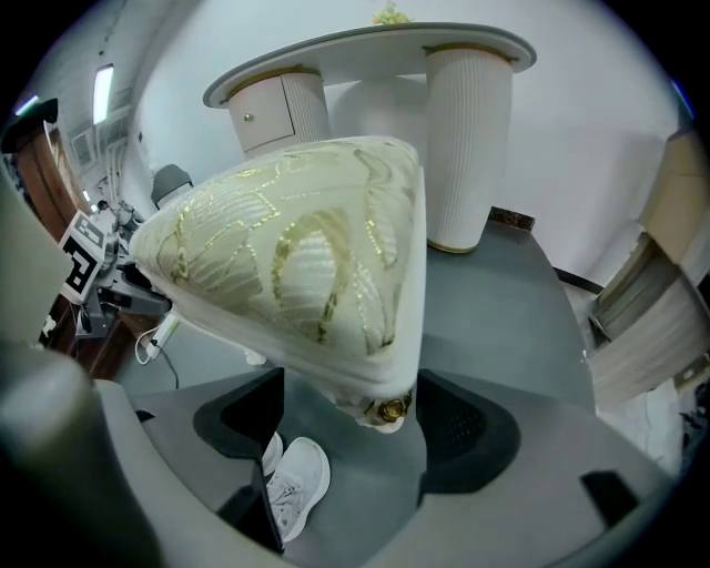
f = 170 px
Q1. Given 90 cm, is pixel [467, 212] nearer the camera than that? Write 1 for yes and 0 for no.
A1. 1

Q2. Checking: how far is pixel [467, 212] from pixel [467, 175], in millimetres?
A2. That's roughly 134 mm.

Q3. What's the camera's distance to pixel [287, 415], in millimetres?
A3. Pixel [287, 415] sits about 340 mm away.

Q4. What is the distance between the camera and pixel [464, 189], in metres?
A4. It's 0.45 m away.

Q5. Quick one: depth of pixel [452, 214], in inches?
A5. That's 21 in.

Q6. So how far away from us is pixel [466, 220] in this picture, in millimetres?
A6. 524 mm or so.

